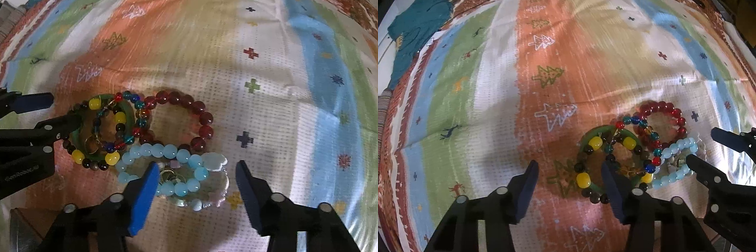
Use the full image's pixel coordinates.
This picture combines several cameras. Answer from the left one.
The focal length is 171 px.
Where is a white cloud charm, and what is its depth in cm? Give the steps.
Position in the image: (214, 160)
Endpoints: (202, 162), (227, 160)
Apparent size = √((227 − 202)² + (162 − 160)²) = 25 px
Real size ≈ 2.2 cm
Distance = focal length × real size / apparent size = 171 × 2.2 / 25 = 15.0 cm
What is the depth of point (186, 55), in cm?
18.3
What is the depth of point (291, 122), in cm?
15.9
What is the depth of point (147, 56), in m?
0.182
